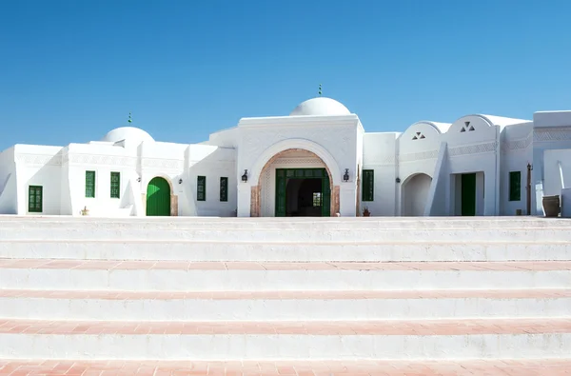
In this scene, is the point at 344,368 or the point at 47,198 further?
the point at 47,198

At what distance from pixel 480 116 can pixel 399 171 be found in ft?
13.6

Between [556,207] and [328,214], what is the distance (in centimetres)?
926

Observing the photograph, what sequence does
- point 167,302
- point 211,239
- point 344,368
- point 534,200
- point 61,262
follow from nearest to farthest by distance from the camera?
point 344,368 → point 167,302 → point 61,262 → point 211,239 → point 534,200

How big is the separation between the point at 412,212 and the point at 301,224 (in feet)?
42.9

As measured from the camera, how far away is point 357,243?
638cm

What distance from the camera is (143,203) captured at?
19922 millimetres

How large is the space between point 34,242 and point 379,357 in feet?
15.5

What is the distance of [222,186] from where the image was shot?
21.1 meters

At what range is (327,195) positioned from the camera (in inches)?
754

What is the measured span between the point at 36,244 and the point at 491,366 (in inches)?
218

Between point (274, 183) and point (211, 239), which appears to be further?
point (274, 183)

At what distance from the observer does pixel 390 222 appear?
336 inches

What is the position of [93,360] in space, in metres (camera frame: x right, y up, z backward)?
(-1.66, -1.49, -3.91)

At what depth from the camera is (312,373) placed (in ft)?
12.1

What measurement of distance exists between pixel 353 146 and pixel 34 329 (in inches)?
578

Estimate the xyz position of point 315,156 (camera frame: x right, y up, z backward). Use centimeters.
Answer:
(129, 135, -1947)

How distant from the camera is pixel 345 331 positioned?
4.18m

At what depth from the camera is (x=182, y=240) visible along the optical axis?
6.94 meters

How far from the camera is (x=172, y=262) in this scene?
5828 mm

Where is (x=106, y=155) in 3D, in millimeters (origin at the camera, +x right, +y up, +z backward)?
(-7665, 1383, -19328)

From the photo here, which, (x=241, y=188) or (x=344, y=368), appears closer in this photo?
(x=344, y=368)

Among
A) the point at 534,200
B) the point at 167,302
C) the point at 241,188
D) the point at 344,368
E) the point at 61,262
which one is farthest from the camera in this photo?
the point at 241,188
